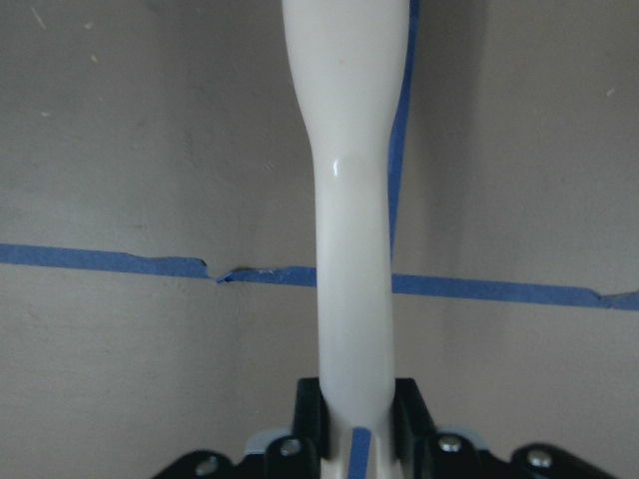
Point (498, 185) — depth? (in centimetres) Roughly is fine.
21 centimetres
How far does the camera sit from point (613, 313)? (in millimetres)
228 millimetres
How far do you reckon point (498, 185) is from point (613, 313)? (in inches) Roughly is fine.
4 inches
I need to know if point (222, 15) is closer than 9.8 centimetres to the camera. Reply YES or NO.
NO
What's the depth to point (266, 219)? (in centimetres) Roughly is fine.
22 centimetres
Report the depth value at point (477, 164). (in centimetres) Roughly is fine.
21 centimetres
